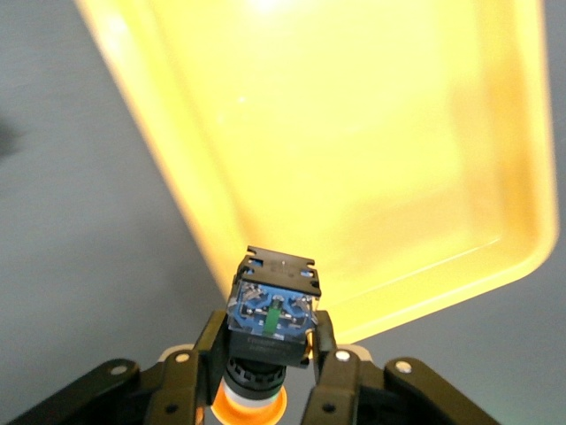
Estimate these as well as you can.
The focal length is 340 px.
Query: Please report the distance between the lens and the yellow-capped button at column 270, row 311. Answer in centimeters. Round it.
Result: 13 cm
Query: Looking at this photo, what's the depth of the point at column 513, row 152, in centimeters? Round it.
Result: 27 cm
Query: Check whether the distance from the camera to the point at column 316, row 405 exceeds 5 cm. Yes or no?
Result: Yes
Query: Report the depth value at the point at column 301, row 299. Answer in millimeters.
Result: 133 mm
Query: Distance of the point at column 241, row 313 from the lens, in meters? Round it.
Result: 0.13 m
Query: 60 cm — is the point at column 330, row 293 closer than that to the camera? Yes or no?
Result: Yes
